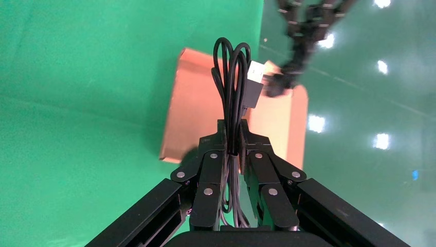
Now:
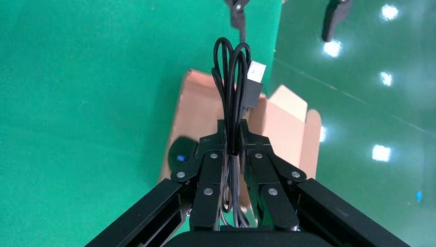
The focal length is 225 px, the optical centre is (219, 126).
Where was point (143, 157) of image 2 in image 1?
[145, 129]
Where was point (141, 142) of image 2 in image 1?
[142, 115]
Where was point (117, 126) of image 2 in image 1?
[121, 100]
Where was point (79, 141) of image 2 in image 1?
[87, 113]
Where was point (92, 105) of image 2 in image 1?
[97, 81]
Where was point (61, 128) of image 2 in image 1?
[71, 102]
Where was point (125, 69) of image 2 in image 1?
[126, 49]
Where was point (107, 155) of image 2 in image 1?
[113, 126]
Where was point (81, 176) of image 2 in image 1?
[90, 144]
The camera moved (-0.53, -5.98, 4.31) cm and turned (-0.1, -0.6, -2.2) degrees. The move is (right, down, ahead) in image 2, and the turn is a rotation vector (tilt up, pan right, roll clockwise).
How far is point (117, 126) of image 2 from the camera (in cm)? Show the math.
In image 1: (121, 100)
Lens distortion: small
Without the rotation = (121, 100) rotated by (0.1, 0.6, 2.2) degrees = (125, 96)
Shift in y = 96 - 126 = -30 px
Pixels from centre = 96 - 126 = -30 px
Depth = (focal length * move down - pixels from centre * move ahead) / shift = (225 * (-5.98) - (-30) * 4.31) / (-30) = (-1345.5 - (-129.3)) / (-30) = -1216.2 / (-30) = 40.5 cm
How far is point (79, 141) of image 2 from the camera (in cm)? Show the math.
In image 1: (87, 113)
Lens distortion: small
Without the rotation = (87, 113) rotated by (0.1, 0.6, 2.2) degrees = (91, 108)
Shift in y = 108 - 141 = -33 px
Pixels from centre = 108 - 126 = -18 px
Depth = (focal length * move down - pixels from centre * move ahead) / shift = (225 * (-5.98) - (-18) * 4.31) / (-33) = (-1345.5 - (-77.58)) / (-33) = -1267.92 / (-33) = 38.4 cm
